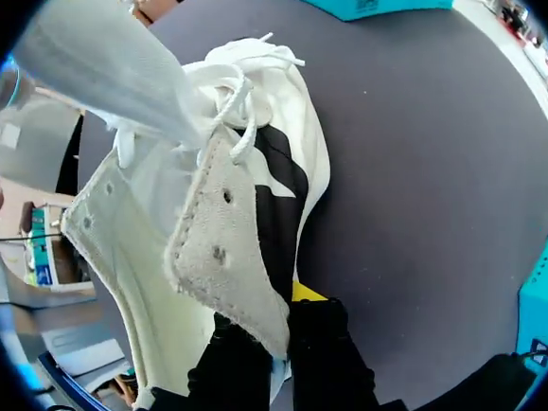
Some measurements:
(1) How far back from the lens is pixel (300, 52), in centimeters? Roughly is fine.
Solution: 18 cm
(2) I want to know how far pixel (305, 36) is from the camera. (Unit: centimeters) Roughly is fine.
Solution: 18 cm
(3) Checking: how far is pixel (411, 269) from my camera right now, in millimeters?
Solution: 130 mm
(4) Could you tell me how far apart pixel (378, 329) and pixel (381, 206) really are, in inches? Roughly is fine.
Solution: 4 in
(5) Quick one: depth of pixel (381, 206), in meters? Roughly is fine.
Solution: 0.14 m
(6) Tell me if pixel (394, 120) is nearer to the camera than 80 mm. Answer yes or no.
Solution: No
